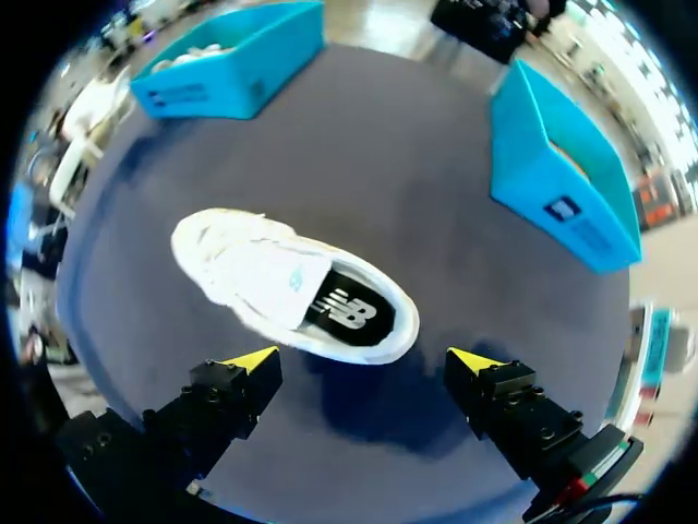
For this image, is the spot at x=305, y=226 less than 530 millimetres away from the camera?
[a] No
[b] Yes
b
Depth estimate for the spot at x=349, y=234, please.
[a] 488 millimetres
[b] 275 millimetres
b
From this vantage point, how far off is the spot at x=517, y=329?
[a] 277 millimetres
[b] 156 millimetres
a
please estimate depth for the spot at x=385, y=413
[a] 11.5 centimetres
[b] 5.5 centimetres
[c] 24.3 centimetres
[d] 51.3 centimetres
c
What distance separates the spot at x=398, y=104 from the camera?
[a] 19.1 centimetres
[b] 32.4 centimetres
b
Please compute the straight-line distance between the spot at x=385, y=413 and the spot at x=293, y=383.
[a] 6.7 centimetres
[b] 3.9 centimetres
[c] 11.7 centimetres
c
